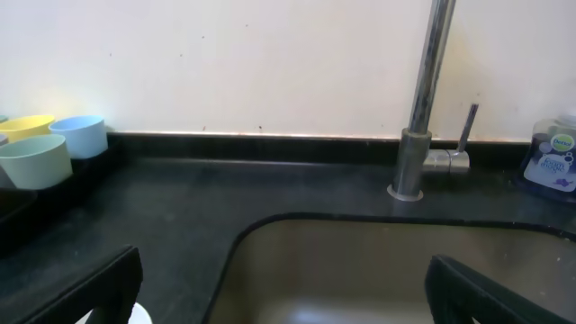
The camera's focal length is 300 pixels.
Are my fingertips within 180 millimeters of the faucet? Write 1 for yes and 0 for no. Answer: 0
